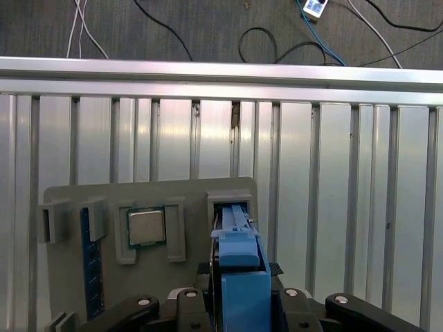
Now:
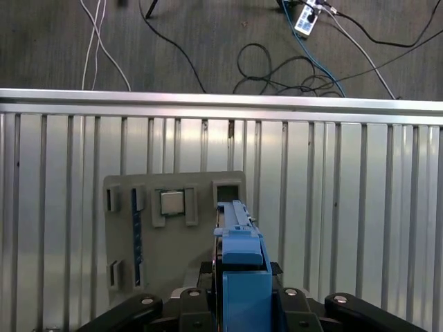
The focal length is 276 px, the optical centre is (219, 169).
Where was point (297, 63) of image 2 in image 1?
[306, 50]
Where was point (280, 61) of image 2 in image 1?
[287, 48]
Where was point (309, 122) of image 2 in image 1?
[352, 104]
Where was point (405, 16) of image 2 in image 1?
out of view
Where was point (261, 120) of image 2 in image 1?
[280, 102]
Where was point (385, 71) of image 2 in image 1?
[404, 58]
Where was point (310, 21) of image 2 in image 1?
[321, 2]
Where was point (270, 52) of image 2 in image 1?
[276, 37]
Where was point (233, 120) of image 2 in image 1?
[239, 101]
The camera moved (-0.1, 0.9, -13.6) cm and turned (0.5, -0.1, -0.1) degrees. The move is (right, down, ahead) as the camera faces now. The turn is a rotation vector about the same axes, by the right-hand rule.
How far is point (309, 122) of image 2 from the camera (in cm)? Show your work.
Same point in image 1: (352, 104)
Lens distortion: small
With the camera's turn undone = (352, 104) rotated by (-0.5, 0.1, 0.1) degrees = (352, 107)
Parallax in x = 352 − 309 = 43 px
Pixels from centre = 352 − 219 = 133 px
Depth = (focal length × move right − pixels from centre × move ahead) ÷ parallax = (276 × (-0.1) − 133 × (-13.6)) ÷ 43 = (-27.6 − (-1808.8)) ÷ 43 = 1781.2 ÷ 43 = 41.4 cm
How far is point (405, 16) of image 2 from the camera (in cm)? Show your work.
Same point in image 1: out of view, so can't triangulate
Depth by eye ≈ 126.5 cm
